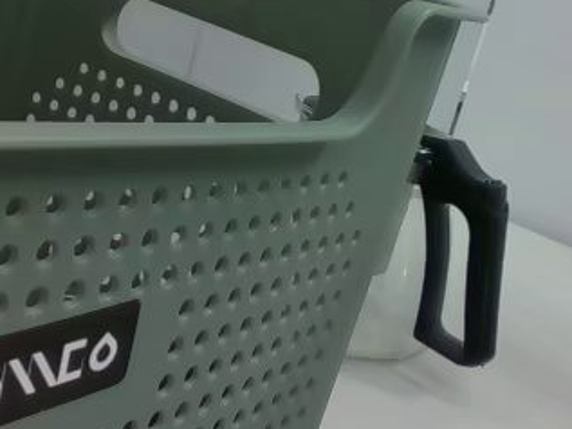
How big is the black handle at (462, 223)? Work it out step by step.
Actual size ≈ 10.7 cm
Edge pixels: (459, 363), (464, 145)
Apparent size = √((464 − 459)² + (363 − 145)²) = 218 px
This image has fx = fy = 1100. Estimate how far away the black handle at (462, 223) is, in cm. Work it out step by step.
Distance = focal length × actual size / apparent size = 1100 × 10.7 / 218 = 54.0 cm
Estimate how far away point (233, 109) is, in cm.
43.6
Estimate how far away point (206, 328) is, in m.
0.28
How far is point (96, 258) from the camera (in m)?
0.24
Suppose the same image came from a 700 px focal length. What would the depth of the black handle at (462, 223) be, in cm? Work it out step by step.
Distance = focal length × actual size / apparent size = 700 × 10.7 / 218 = 34.4 cm
